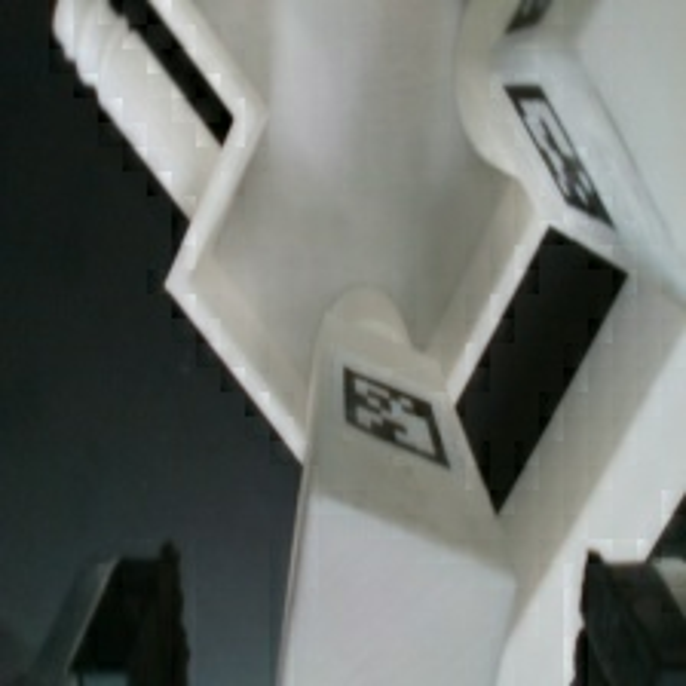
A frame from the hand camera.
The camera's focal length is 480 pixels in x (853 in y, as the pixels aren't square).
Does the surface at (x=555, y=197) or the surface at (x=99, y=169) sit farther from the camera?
I think the surface at (x=99, y=169).

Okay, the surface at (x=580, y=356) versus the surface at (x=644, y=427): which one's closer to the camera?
The closer one is the surface at (x=644, y=427).

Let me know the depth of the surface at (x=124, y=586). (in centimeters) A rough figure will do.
7 centimeters.

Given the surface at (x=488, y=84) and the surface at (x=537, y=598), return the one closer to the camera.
Going with the surface at (x=488, y=84).

